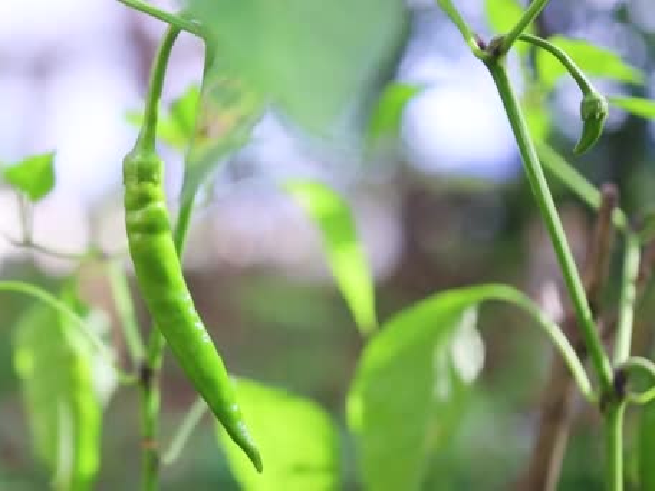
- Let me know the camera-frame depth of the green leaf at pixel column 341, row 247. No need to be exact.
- Looks like 49 centimeters.
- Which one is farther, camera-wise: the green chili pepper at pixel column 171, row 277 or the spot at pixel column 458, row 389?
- The spot at pixel column 458, row 389.
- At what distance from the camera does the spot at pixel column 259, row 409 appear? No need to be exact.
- Around 48 centimeters.
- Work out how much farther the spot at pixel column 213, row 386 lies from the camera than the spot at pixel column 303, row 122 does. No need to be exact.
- My estimate is 11 centimeters.
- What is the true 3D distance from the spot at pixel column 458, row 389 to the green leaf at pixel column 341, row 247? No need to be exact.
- roughly 6 centimeters
